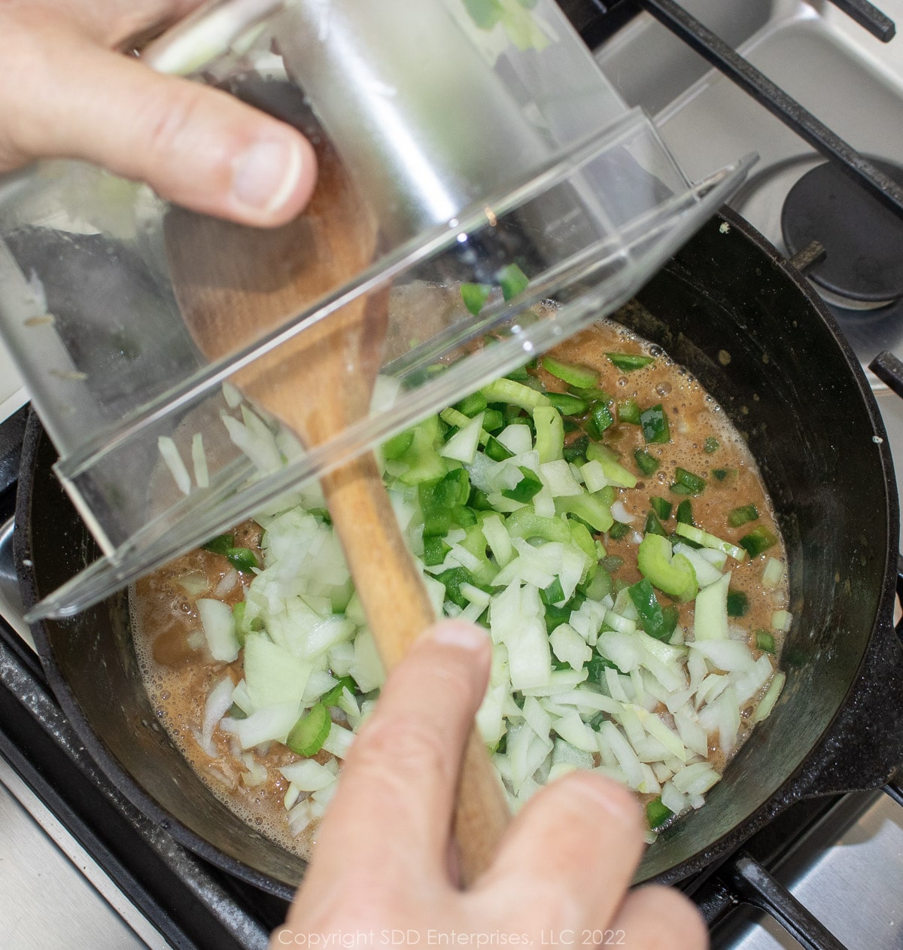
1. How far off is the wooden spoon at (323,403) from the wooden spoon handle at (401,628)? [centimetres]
7.1
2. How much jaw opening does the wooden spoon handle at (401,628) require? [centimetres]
1.9
